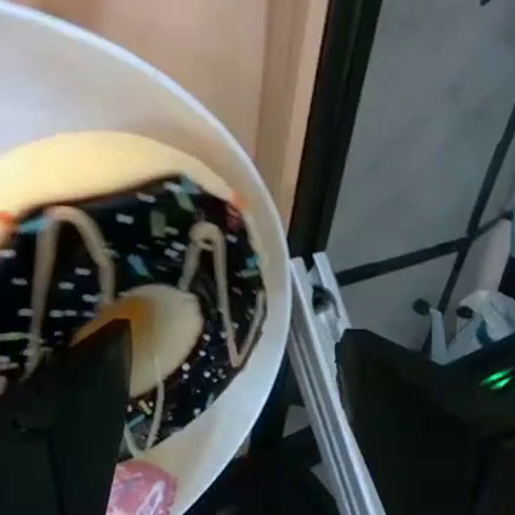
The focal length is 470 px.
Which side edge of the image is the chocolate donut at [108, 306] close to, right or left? left
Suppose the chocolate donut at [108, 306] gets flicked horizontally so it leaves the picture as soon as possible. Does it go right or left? left
